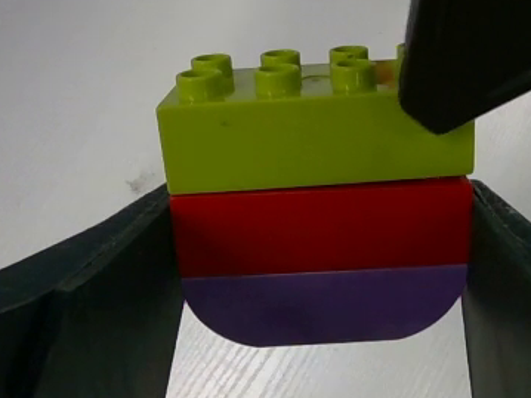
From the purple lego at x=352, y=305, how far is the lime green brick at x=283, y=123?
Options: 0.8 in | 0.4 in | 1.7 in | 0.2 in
1.7 in
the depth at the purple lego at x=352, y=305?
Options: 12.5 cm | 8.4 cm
12.5 cm
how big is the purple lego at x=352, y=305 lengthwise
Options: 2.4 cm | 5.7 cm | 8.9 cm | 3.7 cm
5.7 cm
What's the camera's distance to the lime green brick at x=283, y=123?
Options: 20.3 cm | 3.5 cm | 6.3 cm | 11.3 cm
11.3 cm
